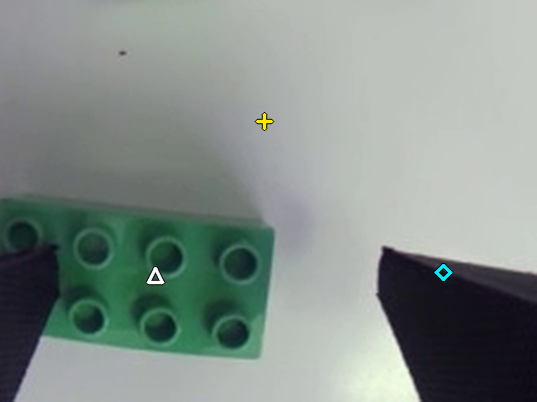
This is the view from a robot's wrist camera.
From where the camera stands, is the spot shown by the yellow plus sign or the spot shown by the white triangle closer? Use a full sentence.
Out of the spot shown by the yellow plus sign and the spot shown by the white triangle, closest to the camera is the spot shown by the white triangle.
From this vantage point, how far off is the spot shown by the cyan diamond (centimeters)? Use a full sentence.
The spot shown by the cyan diamond appears at a camera distance of 8.9 cm.
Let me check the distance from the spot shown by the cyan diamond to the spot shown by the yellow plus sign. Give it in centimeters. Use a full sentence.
In the real scene, the spot shown by the cyan diamond and the spot shown by the yellow plus sign are separated by 6.7 cm, point to point.
